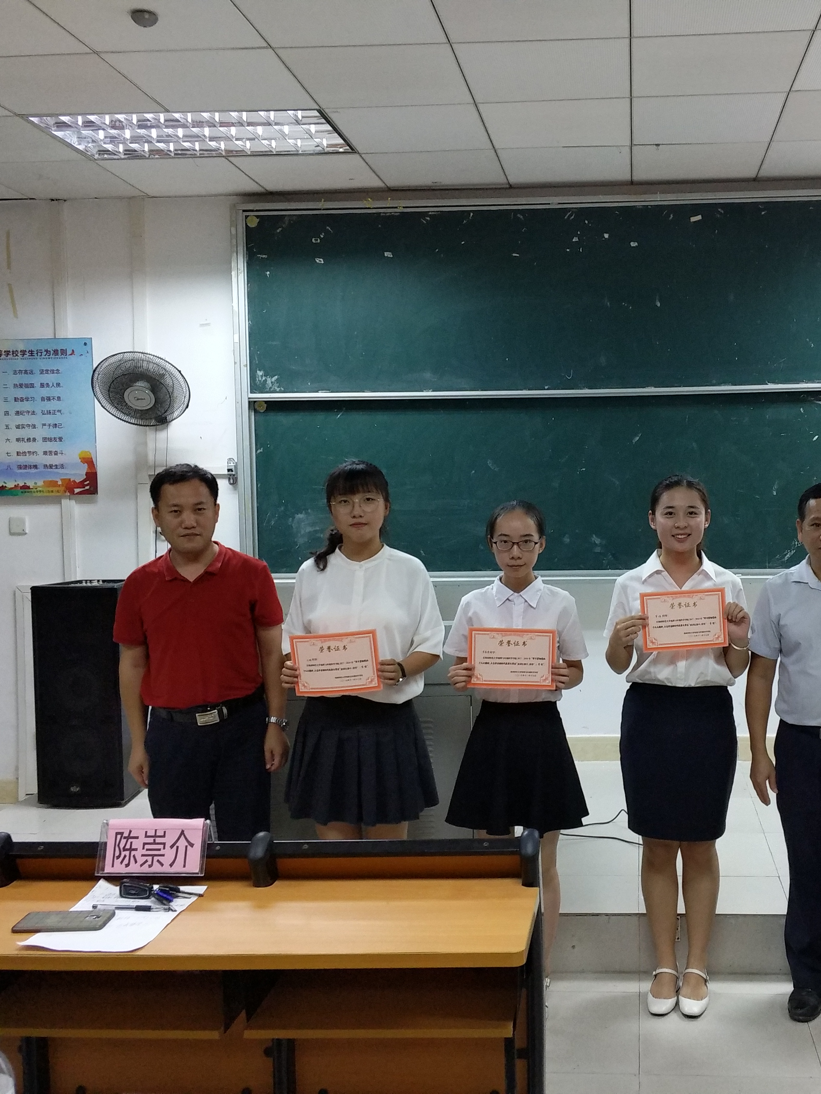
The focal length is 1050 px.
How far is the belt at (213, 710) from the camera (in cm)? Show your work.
Endpoints: (151, 712), (264, 693)
Real size ≈ 35.9 cm
Size in the image = √((264 − 151)² + (712 − 693)²) = 115 px
Depth = focal length × real size ÷ size in the image = 1050 × 35.9 ÷ 115 = 327.8 cm
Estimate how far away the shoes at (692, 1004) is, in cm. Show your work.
Endpoints: (699, 969), (690, 1018)
Real size ≈ 15.7 cm
Size in the image = √((699 − 690)² + (1018 − 969)²) = 50 px
Depth = focal length × real size ÷ size in the image = 1050 × 15.7 ÷ 50 = 329.7 cm
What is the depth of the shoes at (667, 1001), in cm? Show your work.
Endpoints: (665, 967), (660, 1017)
Real size ≈ 15.9 cm
Size in the image = √((665 − 660)² + (1017 − 967)²) = 50 px
Depth = focal length × real size ÷ size in the image = 1050 × 15.9 ÷ 50 = 333.9 cm
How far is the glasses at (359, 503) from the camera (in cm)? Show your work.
Endpoints: (331, 505), (384, 502)
Real size ≈ 16.6 cm
Size in the image = √((384 − 331)² + (505 − 502)²) = 53 px
Depth = focal length × real size ÷ size in the image = 1050 × 16.6 ÷ 53 = 328.9 cm
